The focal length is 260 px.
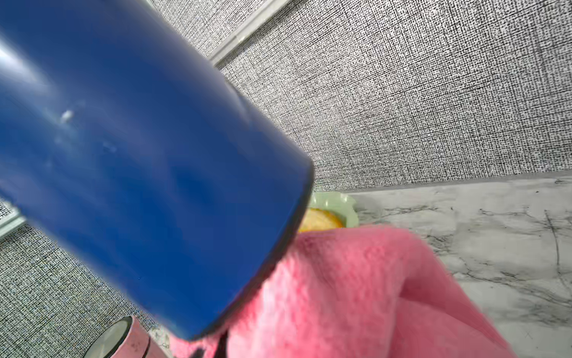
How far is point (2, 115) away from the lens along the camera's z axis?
4.8 cm

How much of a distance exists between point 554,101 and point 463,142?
12.8 centimetres

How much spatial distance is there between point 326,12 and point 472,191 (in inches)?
16.77

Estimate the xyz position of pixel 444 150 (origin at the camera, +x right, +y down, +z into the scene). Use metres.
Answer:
(0.314, -0.056, 0.539)

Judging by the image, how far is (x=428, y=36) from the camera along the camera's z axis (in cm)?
44.5

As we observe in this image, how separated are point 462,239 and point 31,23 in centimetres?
53.1

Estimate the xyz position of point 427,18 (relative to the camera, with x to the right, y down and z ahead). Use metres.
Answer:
(0.235, -0.252, 0.430)

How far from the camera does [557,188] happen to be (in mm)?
425

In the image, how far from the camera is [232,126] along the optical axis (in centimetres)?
6.2

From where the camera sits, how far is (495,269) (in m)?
0.382

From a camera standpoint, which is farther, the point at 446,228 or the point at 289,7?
the point at 289,7

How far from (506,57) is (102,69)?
539 mm

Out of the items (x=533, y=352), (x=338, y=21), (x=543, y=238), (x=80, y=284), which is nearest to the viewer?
(x=533, y=352)

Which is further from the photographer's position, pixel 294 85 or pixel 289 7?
pixel 294 85

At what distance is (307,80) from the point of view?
633 mm

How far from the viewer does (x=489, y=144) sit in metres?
0.489

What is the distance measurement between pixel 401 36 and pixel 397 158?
0.806 ft

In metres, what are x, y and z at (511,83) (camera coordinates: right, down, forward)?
(0.350, -0.142, 0.423)

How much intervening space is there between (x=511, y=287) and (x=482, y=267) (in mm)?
39

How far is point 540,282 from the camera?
34.4cm

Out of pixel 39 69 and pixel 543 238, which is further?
pixel 543 238

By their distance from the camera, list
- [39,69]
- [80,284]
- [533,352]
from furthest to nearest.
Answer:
[80,284]
[533,352]
[39,69]

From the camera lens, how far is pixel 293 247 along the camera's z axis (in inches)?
2.58
